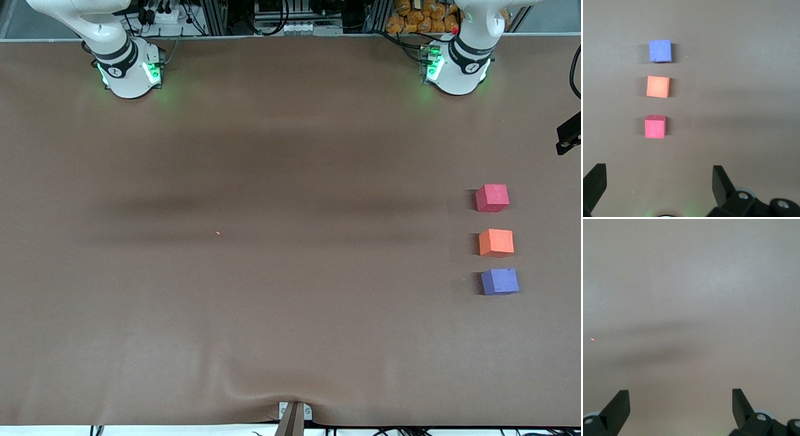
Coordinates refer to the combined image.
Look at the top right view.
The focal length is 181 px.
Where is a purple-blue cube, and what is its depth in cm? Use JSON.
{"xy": [660, 51], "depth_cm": 52.0}
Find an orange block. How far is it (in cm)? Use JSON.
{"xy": [658, 86], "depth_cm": 53.9}
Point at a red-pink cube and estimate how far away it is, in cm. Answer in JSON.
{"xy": [655, 126], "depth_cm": 56.8}
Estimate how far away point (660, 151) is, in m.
0.646
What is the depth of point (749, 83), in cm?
58.4
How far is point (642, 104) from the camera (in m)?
0.615
